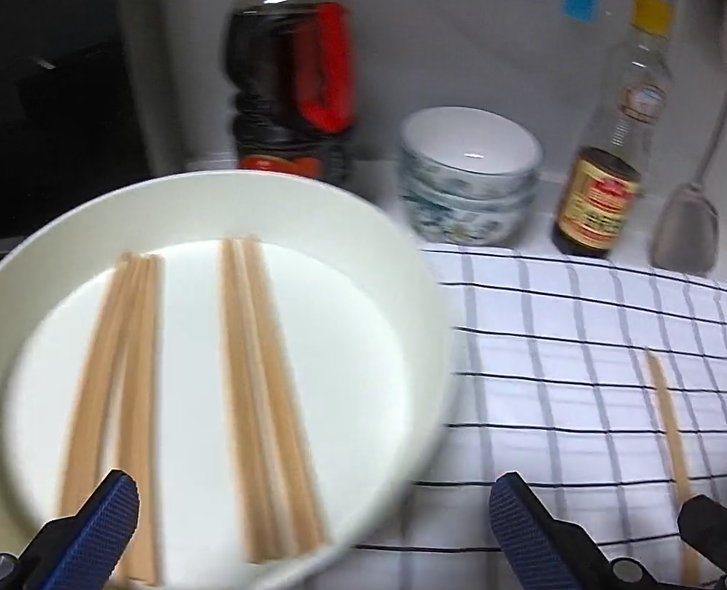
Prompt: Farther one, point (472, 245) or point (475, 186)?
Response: point (472, 245)

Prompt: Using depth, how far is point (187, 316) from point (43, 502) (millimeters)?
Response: 150 millimetres

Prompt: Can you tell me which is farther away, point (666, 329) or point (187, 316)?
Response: point (666, 329)

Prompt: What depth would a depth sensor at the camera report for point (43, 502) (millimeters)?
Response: 173 millimetres

